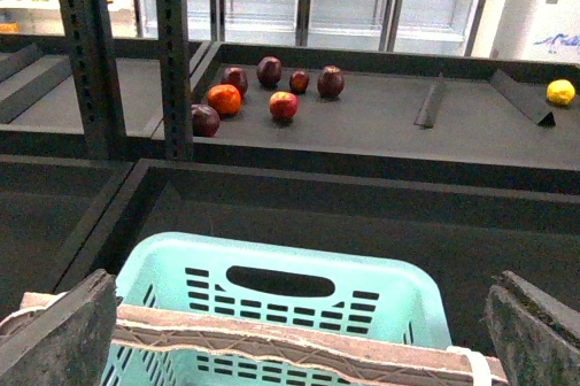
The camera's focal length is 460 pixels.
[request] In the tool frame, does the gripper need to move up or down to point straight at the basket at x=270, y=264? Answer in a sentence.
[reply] It's down.
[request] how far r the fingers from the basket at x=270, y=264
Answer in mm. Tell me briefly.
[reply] Around 371mm, I'd say.
